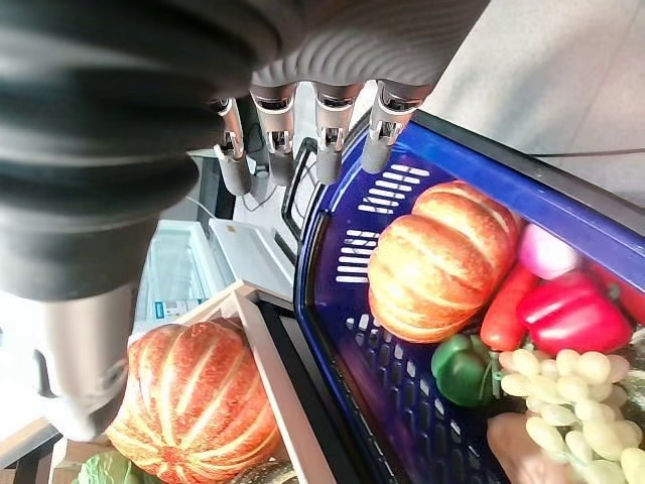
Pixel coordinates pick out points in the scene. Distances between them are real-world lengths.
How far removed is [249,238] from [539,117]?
98.2cm

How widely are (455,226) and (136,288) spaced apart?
36.4 cm

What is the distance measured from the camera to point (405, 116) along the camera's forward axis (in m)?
0.14

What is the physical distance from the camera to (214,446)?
1.138 feet

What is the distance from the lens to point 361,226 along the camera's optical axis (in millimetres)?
487

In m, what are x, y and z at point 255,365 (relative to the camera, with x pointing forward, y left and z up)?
(0.394, 0.065, -0.132)

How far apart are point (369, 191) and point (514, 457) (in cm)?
35.0

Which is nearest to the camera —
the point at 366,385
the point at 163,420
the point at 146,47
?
the point at 146,47

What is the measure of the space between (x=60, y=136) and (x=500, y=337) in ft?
1.44

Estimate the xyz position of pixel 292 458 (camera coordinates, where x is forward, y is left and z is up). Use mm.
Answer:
(306, 15, -189)

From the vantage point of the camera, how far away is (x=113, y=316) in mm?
72

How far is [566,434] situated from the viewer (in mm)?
279

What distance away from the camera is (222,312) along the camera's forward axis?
0.47 meters

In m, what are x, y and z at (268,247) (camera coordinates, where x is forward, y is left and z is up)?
(1.281, 0.160, 0.044)

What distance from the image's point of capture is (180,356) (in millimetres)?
360

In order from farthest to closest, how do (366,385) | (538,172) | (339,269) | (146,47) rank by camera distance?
(339,269) > (366,385) > (538,172) > (146,47)

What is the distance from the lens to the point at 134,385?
13.73 inches

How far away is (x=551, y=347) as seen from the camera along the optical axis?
1.057 ft

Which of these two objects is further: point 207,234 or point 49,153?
point 207,234

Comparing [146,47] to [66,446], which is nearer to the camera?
[146,47]

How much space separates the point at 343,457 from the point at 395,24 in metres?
0.36

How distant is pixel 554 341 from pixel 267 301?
37.2cm

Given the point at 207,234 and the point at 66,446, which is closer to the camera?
the point at 66,446
